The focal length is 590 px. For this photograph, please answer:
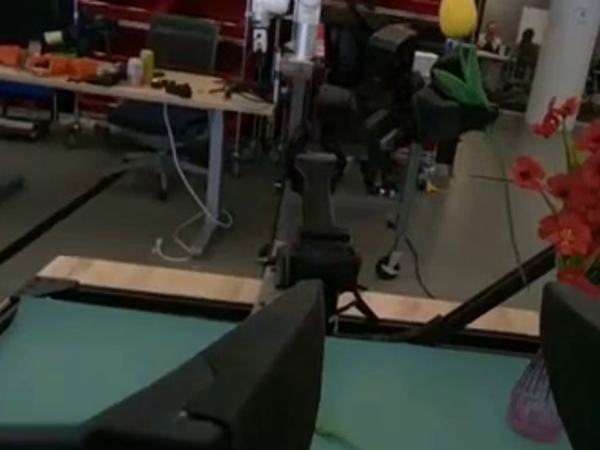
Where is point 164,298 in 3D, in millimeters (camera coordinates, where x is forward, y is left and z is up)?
(861, 186, -102)

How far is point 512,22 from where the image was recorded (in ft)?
16.164

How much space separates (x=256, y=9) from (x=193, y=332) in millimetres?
2210

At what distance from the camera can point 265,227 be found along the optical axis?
343.7cm

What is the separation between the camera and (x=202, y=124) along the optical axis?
11.876 feet

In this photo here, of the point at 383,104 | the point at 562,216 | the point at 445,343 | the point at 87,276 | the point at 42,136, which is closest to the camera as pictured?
the point at 562,216

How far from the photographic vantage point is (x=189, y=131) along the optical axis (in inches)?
141.34

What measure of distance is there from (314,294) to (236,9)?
4134mm

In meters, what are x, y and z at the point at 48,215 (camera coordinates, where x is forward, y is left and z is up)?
(3.366, 1.331, 0.058)

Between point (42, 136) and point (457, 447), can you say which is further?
point (42, 136)

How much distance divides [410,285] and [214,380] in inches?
115.60

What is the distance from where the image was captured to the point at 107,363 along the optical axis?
71.1cm

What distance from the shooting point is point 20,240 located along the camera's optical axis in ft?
10.027

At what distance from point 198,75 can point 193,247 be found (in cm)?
109.6

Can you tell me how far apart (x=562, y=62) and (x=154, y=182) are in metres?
3.561

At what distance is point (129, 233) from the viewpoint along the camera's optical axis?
3.253 m

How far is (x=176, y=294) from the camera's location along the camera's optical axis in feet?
2.845

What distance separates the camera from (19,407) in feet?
2.091

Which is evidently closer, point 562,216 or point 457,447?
point 562,216

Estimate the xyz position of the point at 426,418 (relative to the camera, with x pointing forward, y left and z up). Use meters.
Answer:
(0.653, -0.144, -0.218)

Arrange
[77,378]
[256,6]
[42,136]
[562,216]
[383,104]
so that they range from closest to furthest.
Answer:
[562,216] < [383,104] < [77,378] < [256,6] < [42,136]

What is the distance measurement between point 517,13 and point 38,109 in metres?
4.080

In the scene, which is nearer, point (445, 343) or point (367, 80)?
point (367, 80)
